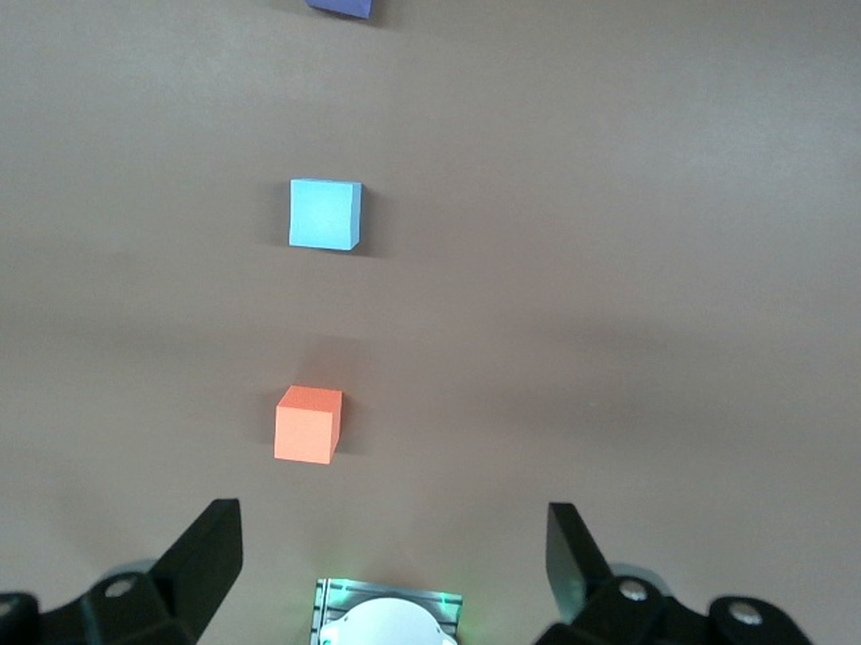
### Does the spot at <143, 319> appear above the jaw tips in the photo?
Yes.

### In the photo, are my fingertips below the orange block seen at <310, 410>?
Yes.

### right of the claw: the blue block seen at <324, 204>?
no

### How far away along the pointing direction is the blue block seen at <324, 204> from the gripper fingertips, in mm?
About 339 mm along the axis.

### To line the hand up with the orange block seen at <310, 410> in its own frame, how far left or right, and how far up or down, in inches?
Move 4.5 in to the left and 2.9 in down.

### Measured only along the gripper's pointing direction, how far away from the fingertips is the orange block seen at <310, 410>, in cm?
Estimated 37.7 cm.

